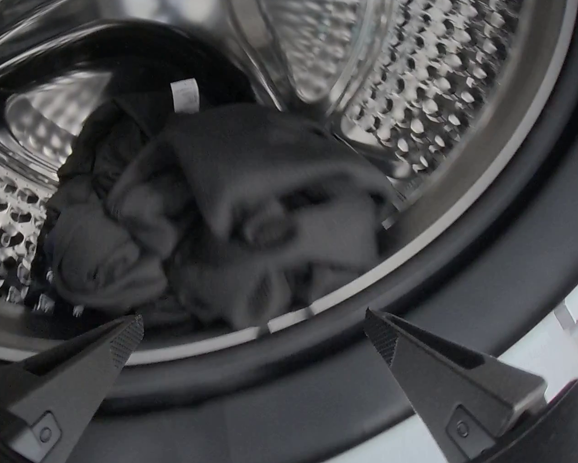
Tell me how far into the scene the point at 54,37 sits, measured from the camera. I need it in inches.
About 3.5 inches
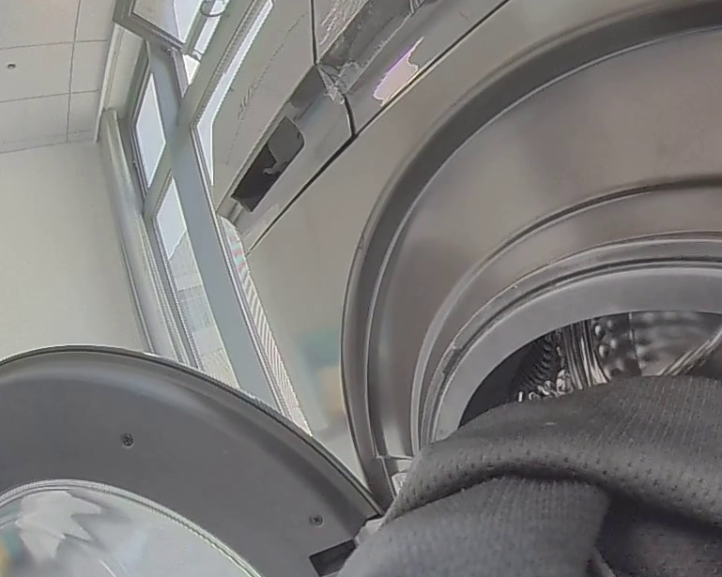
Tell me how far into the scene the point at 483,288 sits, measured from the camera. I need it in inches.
About 7.8 inches
